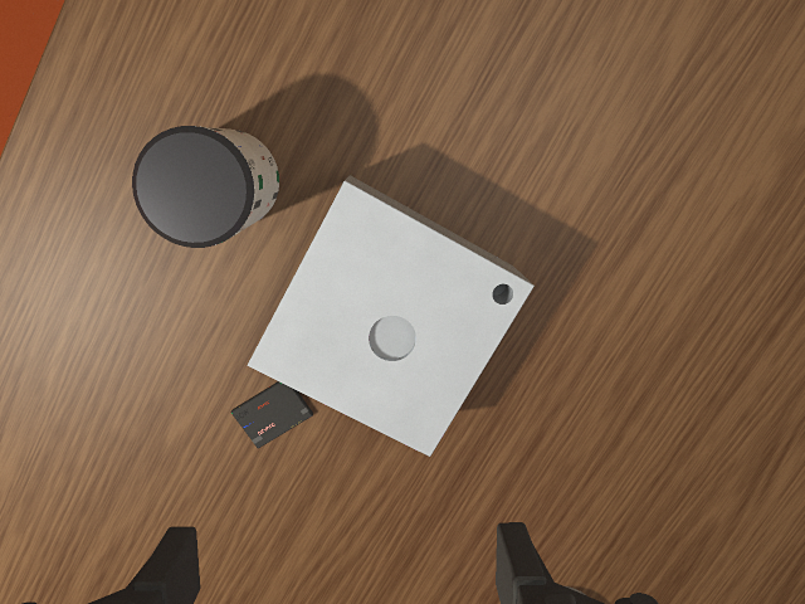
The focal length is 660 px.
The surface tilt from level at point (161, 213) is 0°.
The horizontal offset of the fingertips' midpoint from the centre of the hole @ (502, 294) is 0.092 m.
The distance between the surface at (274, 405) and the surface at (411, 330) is 0.151 m.
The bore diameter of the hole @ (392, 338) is 0.033 m.
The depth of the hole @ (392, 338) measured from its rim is 0.006 m.
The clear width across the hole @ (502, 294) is 0.015 m.
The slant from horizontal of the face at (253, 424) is 0°.
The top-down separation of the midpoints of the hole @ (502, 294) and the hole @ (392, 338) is 0.083 m.
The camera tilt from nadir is 14°.
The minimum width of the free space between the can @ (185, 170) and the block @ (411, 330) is 0.041 m.
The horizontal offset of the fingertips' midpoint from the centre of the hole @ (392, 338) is 0.046 m.
